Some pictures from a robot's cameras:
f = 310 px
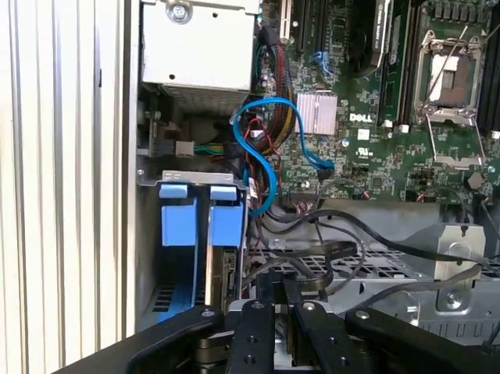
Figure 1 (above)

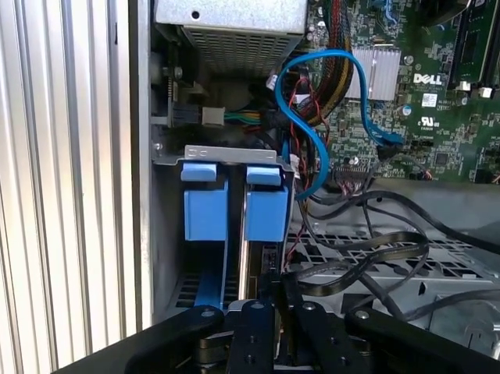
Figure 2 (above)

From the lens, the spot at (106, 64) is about 28.0cm away.
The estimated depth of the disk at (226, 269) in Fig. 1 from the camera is 20.9cm.
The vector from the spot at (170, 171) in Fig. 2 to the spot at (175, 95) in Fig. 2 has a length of 4.0cm.
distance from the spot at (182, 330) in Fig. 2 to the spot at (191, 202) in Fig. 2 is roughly 6.9cm
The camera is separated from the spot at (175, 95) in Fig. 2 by 16.0cm.
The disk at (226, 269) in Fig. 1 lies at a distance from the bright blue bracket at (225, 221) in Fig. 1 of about 3.5cm.
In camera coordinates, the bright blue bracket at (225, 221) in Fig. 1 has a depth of 19.9cm.
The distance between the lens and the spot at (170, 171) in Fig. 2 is 17.0cm.
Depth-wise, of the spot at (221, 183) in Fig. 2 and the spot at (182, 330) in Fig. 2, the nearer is the spot at (182, 330) in Fig. 2.
